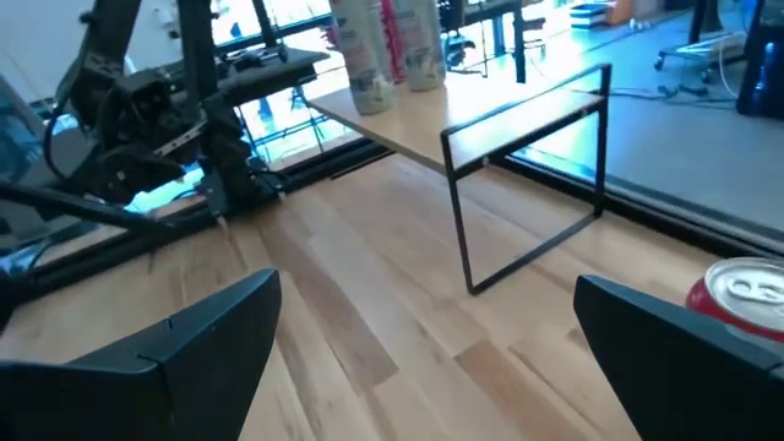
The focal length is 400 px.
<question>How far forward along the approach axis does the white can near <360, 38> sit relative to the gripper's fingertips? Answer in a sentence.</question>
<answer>The gripper's remaining advance to be level with the white can near <360, 38> is 41.6 cm.</answer>
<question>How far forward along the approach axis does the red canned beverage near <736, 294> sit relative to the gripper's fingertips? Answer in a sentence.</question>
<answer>The gripper's remaining advance to be level with the red canned beverage near <736, 294> is 8.4 cm.</answer>
